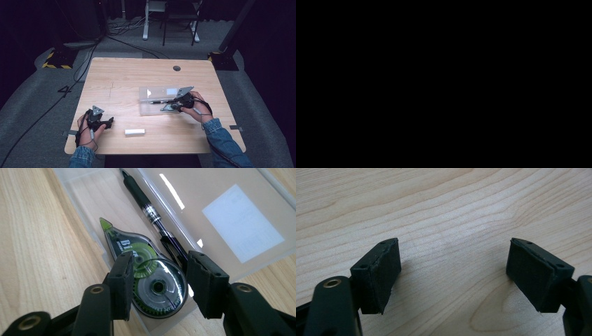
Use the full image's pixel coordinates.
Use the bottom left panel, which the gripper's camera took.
**Question:** Please report the distance between the lens and the dark pen at (150, 211). Roughly is fine. Don't use digits.
**Answer:** One hundred fifty-three millimetres

**Question:** I'd like the distance from the camera to point (78, 222). Roughly is fine. Don't use digits.
**Answer:** One hundred forty-five millimetres

**Question:** Which of these is closer to the viewer: the case at (87, 207) or point (165, 314)?
**Answer:** Point (165, 314)

